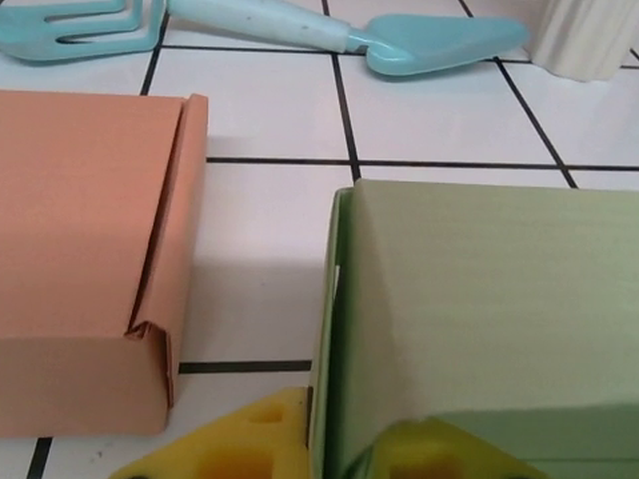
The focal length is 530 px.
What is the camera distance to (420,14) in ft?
1.15

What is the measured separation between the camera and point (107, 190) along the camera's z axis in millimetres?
152

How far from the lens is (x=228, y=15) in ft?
0.94

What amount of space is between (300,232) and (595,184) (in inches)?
5.54

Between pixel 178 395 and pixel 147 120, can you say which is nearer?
pixel 178 395

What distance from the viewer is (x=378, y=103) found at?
10.65 inches

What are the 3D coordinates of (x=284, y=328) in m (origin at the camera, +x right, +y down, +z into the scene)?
(-0.011, 0.029, 0.175)

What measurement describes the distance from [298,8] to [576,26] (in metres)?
0.15

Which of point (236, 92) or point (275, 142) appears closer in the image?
point (275, 142)

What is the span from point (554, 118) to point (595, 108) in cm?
3.1

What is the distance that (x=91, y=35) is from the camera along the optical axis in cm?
29.2

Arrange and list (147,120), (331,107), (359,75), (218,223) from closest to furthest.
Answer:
(147,120) → (218,223) → (331,107) → (359,75)

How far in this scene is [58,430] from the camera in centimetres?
14.1

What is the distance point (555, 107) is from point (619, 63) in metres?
0.06

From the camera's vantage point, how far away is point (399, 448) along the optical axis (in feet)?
0.23

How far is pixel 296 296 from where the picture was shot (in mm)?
184

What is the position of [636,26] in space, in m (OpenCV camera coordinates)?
(0.174, -0.117, 0.283)
